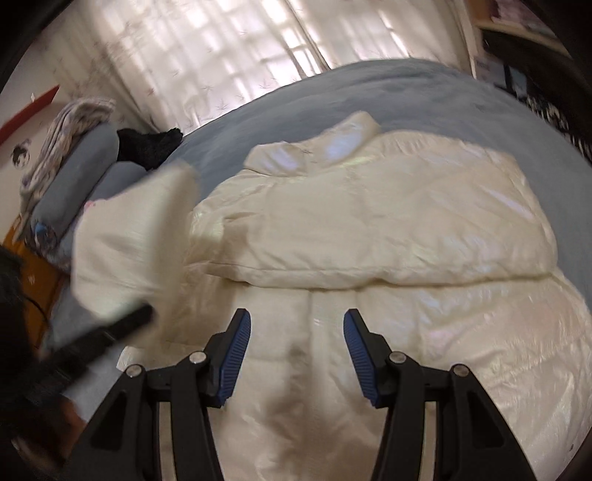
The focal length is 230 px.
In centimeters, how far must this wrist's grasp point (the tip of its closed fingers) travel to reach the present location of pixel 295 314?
7.5

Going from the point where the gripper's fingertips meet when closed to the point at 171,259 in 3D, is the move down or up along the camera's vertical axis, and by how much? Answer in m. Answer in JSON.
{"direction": "up", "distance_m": 0.033}

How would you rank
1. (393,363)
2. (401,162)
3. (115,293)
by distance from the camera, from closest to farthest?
(393,363), (115,293), (401,162)

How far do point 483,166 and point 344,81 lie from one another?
67.4cm

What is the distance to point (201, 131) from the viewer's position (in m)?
0.950

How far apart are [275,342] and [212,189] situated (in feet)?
1.318

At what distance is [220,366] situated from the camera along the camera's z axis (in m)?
0.071

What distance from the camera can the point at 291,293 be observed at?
21.7 cm

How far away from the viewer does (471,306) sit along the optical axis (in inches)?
5.56

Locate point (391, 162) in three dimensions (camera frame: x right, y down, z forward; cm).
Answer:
(11.6, -11.2, 24.6)

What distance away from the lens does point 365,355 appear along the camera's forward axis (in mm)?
79

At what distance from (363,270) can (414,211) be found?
0.078 meters

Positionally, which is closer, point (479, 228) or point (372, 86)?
point (479, 228)

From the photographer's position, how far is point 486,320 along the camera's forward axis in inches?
5.02

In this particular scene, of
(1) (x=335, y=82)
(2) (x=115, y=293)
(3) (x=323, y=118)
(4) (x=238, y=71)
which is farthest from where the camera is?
(4) (x=238, y=71)

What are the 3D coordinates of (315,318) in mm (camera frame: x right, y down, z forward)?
(16, 56, 193)

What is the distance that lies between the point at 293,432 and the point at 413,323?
0.423 feet

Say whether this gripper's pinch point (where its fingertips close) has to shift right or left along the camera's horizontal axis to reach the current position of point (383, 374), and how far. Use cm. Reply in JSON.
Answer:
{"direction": "right", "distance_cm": 3.0}

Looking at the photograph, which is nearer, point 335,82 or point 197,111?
point 335,82

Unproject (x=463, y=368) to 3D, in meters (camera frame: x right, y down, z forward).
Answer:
(0.063, 0.043, 0.060)

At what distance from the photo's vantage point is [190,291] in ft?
0.855

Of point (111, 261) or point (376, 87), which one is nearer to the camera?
point (111, 261)

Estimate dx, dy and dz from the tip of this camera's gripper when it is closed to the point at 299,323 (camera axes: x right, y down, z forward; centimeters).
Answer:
(0.1, 2.5, 6.6)

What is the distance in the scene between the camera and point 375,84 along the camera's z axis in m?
0.521

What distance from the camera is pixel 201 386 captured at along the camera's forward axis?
6.3 cm

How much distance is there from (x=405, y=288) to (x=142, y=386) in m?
0.192

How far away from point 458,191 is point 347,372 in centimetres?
19.8
